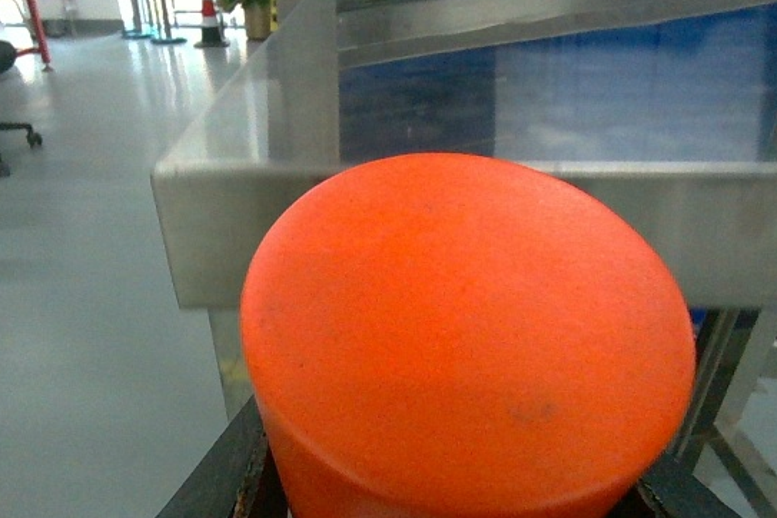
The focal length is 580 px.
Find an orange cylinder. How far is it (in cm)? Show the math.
Pixel: (468, 341)
Endpoints: (252, 377), (691, 377)
Size in pixels = 691 - 252 = 439 px
Physical size ~ 4.8 cm
Distance = focal length * physical size / size in pixels = 580 * 4.8 / 439 = 6.3 cm
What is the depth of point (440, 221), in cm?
6.6
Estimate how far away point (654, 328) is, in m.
0.062
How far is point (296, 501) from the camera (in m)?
0.072
